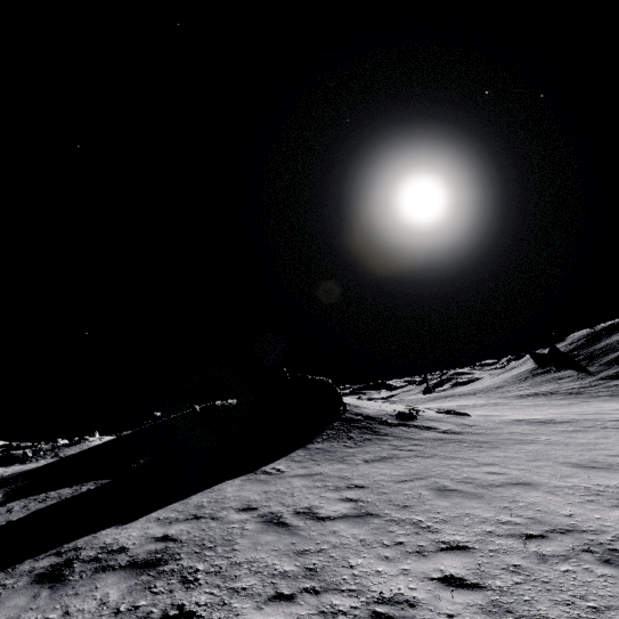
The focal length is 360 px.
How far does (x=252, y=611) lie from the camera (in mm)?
4503

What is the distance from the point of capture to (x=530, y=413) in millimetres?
25539

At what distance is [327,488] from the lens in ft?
31.9

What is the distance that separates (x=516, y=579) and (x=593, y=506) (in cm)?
342

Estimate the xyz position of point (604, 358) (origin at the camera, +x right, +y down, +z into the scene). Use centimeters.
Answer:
(3759, 651, 4704)

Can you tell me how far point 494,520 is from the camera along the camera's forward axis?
21.8ft

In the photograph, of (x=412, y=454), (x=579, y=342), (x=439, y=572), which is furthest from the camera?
(x=579, y=342)

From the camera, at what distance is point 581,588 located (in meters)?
4.35

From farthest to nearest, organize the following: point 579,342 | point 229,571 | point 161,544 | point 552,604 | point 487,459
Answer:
point 579,342, point 487,459, point 161,544, point 229,571, point 552,604

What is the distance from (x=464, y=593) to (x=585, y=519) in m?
3.39

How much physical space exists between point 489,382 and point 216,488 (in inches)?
2631

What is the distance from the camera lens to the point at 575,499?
7.29 meters

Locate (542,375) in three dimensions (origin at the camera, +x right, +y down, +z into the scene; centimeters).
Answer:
(3313, 973, 5244)

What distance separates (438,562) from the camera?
5323mm

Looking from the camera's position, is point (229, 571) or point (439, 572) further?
point (229, 571)

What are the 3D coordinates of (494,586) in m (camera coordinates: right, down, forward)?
(2.33, 3.53, 4.57)

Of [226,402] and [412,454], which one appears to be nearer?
[412,454]

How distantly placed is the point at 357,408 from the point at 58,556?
1835cm

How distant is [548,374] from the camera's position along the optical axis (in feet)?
169

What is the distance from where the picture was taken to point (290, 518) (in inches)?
306

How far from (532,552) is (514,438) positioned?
1091 cm

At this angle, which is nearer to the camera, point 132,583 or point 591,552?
point 591,552

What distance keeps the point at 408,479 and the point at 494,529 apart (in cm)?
371
